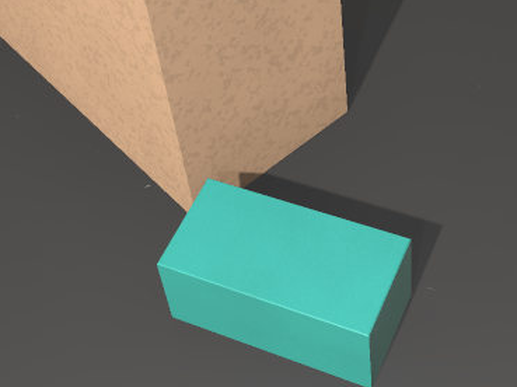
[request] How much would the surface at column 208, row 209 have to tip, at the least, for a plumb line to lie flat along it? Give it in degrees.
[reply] 90 degrees
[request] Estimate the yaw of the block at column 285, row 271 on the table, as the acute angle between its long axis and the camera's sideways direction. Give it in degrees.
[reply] 24 degrees
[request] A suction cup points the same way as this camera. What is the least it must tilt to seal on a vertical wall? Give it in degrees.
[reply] 52 degrees
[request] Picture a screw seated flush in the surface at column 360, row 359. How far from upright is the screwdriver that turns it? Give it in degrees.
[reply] 90 degrees
